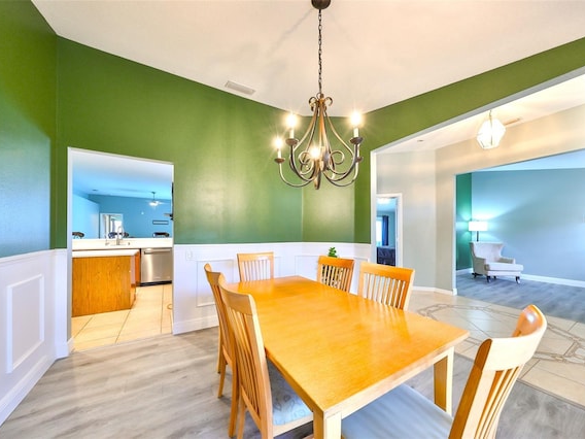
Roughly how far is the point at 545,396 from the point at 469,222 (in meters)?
5.57

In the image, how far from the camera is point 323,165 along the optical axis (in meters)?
1.83

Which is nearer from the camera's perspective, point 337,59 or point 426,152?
point 337,59

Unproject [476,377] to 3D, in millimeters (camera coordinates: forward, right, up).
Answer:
(601, 452, -391)

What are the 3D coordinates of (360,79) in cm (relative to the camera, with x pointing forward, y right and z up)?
(272, 77, 158)

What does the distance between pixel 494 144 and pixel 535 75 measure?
163cm

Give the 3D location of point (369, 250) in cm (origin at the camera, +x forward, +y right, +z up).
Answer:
(345, 109, -46)

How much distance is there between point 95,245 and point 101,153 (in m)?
2.90

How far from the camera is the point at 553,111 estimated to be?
3646 millimetres

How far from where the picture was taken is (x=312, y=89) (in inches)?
116

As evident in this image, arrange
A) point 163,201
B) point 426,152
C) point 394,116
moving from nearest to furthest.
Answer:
point 394,116
point 426,152
point 163,201

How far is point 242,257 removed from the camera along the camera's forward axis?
98.8 inches

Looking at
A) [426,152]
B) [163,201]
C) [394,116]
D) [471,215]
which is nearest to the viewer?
[394,116]

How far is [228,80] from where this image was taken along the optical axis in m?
2.78

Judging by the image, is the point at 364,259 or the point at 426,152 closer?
the point at 364,259

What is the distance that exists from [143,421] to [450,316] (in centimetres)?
376

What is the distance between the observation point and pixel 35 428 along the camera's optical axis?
142cm

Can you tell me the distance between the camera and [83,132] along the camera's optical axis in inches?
90.3

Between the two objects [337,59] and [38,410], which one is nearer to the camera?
[38,410]

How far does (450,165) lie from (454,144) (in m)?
0.41

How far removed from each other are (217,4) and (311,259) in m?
3.04

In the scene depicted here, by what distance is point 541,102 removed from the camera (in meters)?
3.33

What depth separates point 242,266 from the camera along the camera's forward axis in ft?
8.17
